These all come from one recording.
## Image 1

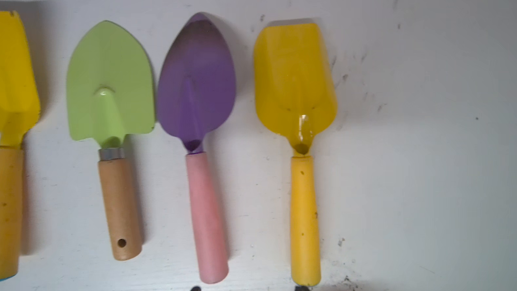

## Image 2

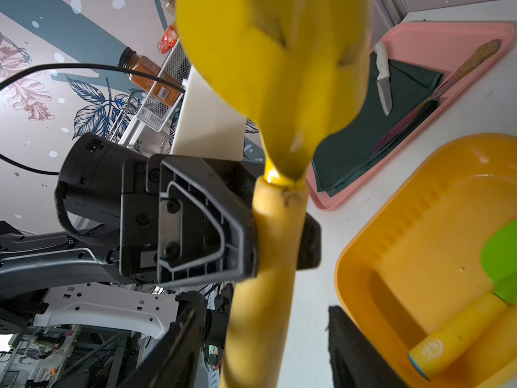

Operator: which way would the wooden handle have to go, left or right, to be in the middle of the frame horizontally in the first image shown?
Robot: right
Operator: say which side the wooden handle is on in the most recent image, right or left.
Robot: right
